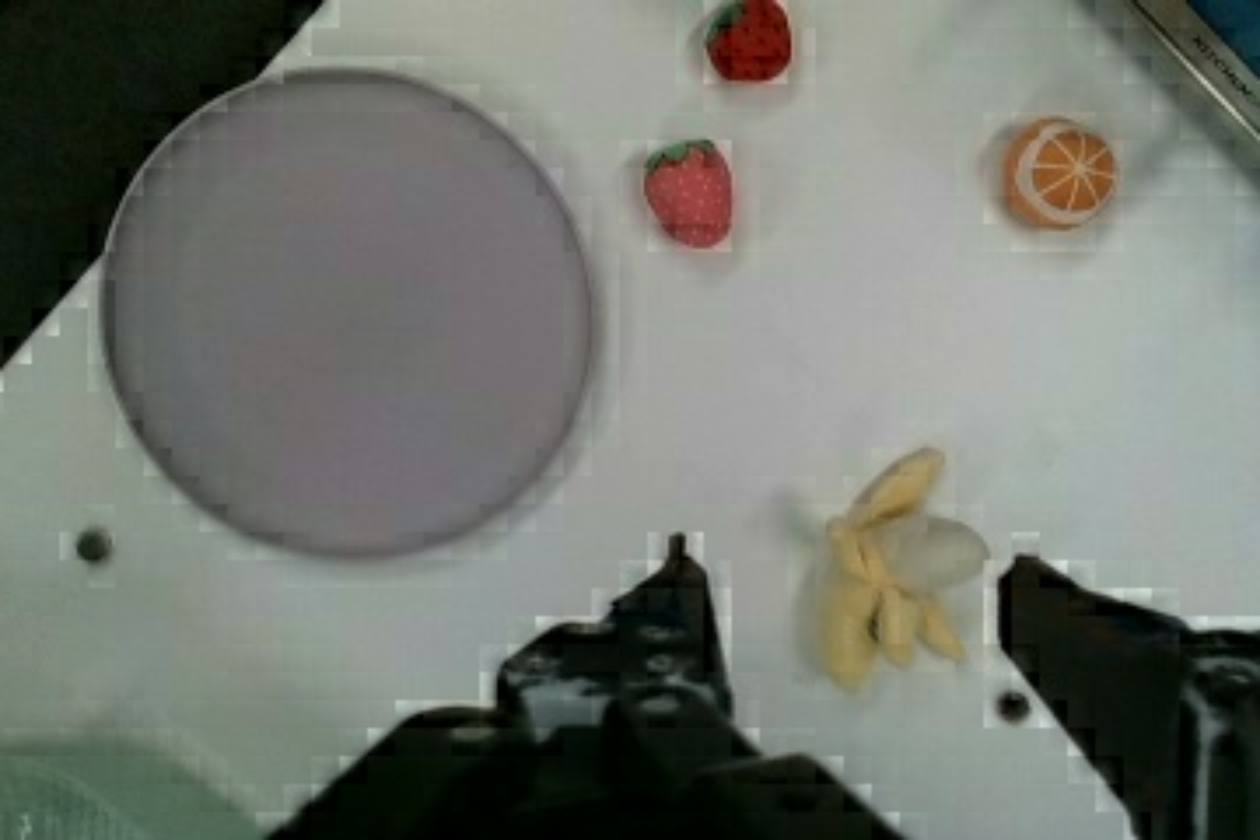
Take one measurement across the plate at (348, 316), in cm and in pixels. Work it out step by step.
Real span ≈ 25.1 cm
Edges: (348, 71), (348, 554)
Span in the image = 554 - 71 = 483 px
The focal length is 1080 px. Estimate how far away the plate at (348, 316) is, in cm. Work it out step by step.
Distance = focal length × real span / span in the image = 1080 × 25.1 / 483 = 56.1 cm
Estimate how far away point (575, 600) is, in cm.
57.8
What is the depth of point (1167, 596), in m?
0.590
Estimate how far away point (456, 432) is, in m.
0.567
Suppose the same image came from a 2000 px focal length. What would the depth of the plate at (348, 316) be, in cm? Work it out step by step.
Distance = focal length × real span / span in the image = 2000 × 25.1 / 483 = 103.9 cm
